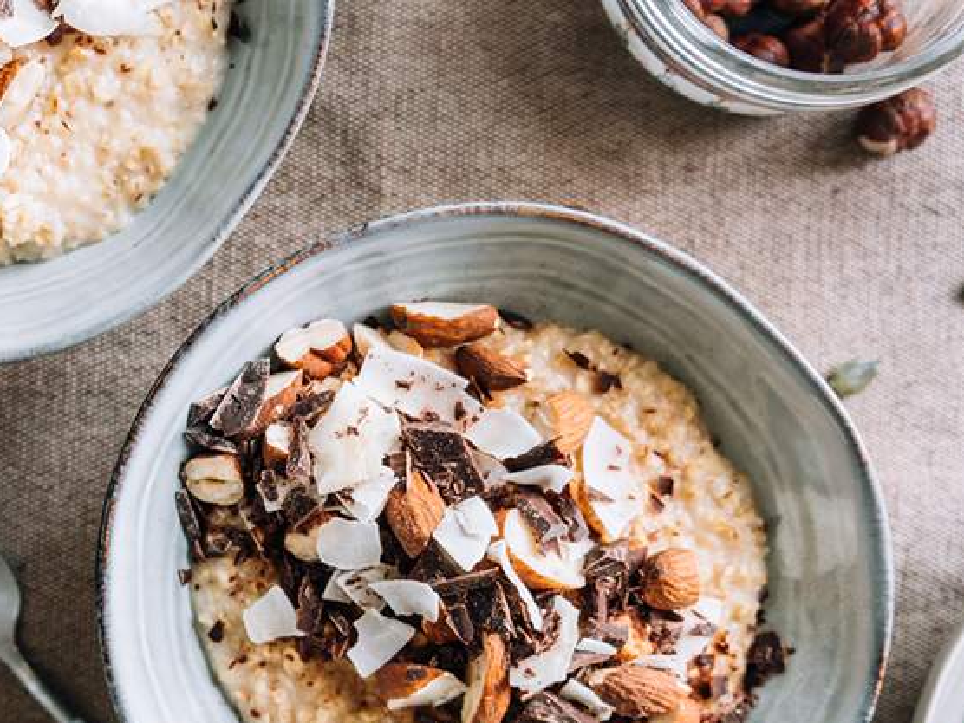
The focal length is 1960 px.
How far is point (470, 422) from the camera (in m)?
0.417
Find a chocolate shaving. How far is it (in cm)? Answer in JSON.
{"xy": [560, 720], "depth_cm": 40.7}
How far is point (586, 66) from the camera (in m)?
0.481
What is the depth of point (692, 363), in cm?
43.9
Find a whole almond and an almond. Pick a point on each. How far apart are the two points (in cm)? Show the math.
Whole almond: at (640, 690), depth ≈ 41.1 cm
Almond: at (446, 321), depth ≈ 42.5 cm
Offset across the image ≈ 8.8 cm
Depth offset = 42.5 - 41.1 = 1.4 cm
Straight-line distance = √(offset across the image² + depth offset²) = √(8.8² + 1.4²) = 8.9 cm
